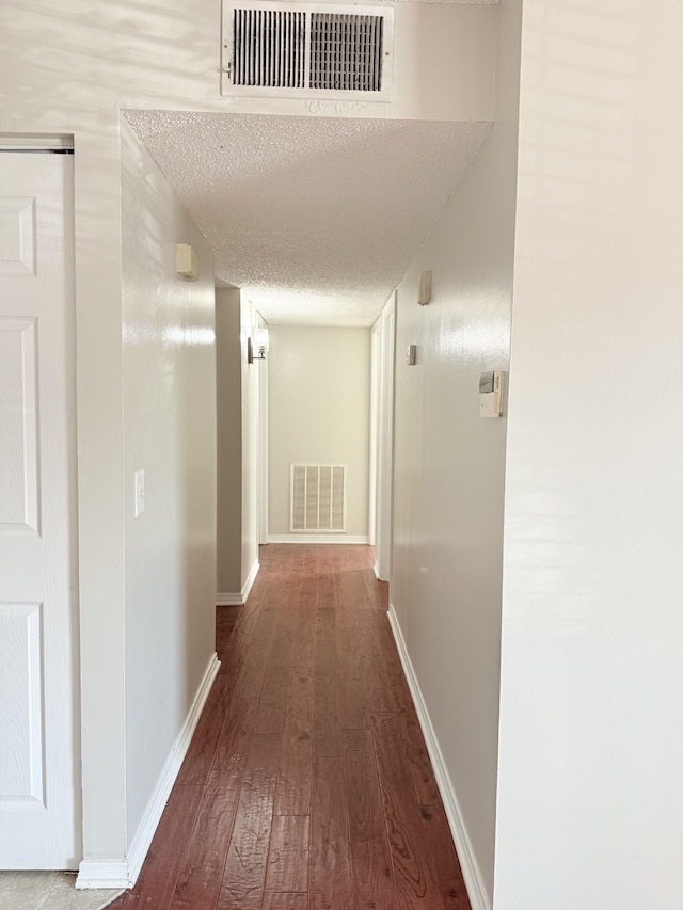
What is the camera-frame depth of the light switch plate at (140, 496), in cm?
180.1
